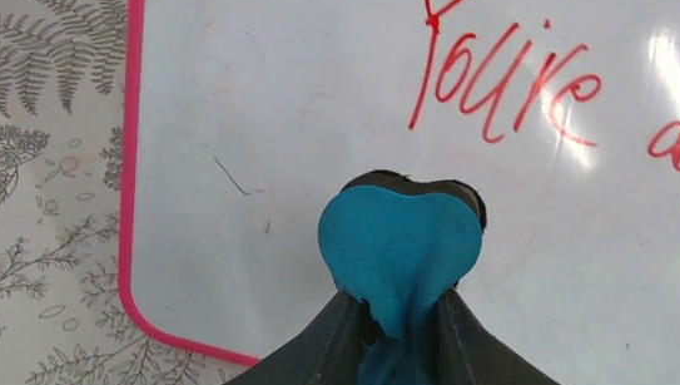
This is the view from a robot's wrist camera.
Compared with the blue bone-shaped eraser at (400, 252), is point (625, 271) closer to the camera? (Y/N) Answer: N
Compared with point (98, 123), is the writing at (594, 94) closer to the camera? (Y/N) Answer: Y
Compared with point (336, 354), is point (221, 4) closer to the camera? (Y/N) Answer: N
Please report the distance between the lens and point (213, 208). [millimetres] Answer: 219 mm
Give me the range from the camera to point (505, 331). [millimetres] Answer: 210 mm
